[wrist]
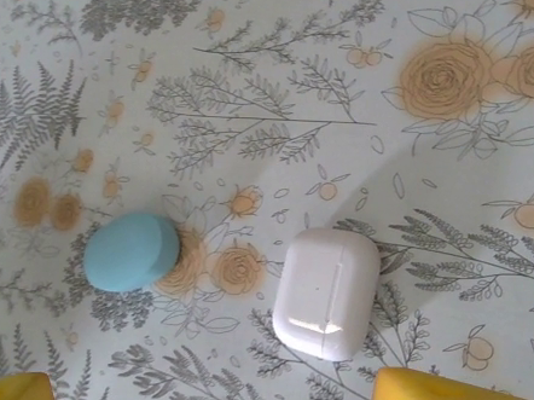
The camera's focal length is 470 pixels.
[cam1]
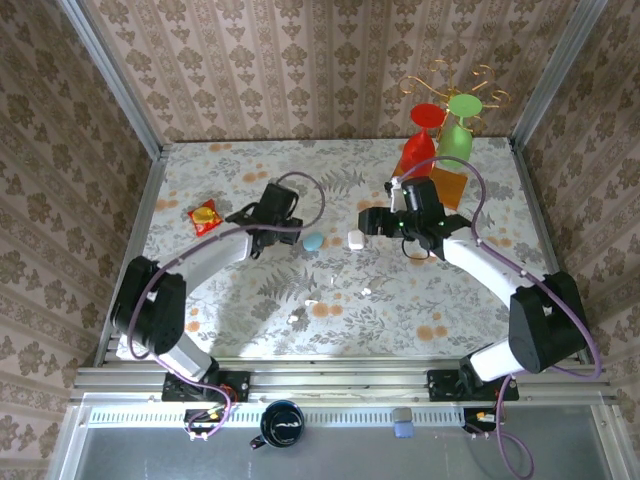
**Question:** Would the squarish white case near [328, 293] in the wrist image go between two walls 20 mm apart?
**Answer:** No

